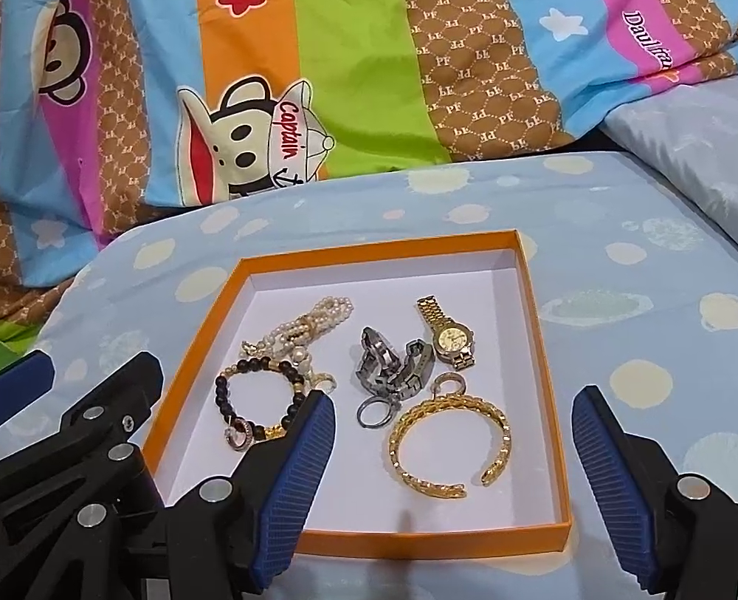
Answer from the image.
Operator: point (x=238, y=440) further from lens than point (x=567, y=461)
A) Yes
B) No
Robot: A
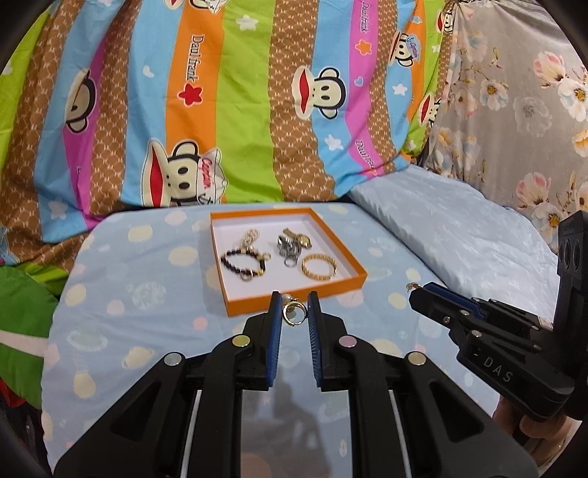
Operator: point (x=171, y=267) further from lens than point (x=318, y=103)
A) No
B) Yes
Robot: A
